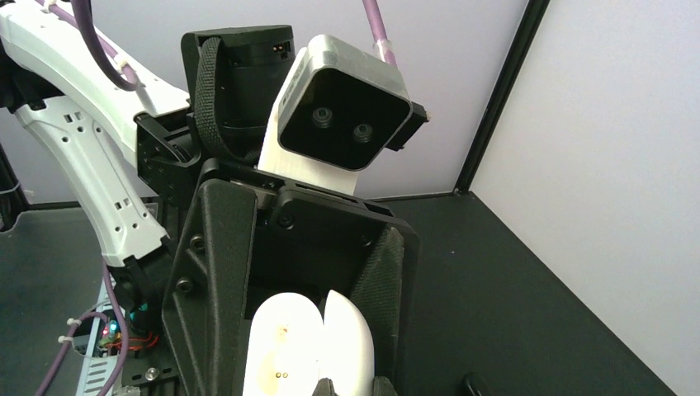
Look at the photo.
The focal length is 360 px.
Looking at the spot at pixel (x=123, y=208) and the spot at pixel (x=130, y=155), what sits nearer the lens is the spot at pixel (x=130, y=155).
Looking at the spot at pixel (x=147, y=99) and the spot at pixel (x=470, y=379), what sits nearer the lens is the spot at pixel (x=147, y=99).
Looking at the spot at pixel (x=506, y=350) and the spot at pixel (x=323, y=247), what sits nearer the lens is the spot at pixel (x=323, y=247).
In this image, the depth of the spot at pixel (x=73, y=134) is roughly 37 centimetres.
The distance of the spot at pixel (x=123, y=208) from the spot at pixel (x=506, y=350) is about 60 centimetres.
